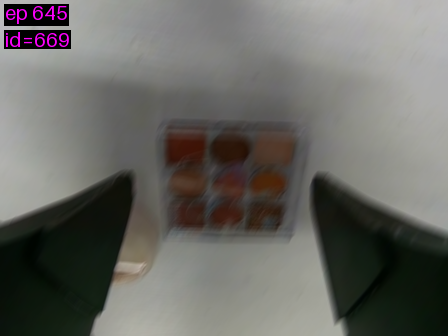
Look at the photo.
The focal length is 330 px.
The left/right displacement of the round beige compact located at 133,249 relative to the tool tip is 0.047 m to the left.
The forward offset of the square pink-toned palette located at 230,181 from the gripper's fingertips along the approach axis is 0.009 m.
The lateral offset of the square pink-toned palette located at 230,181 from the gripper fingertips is 0.004 m to the right.
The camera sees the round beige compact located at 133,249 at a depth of 0.174 m.
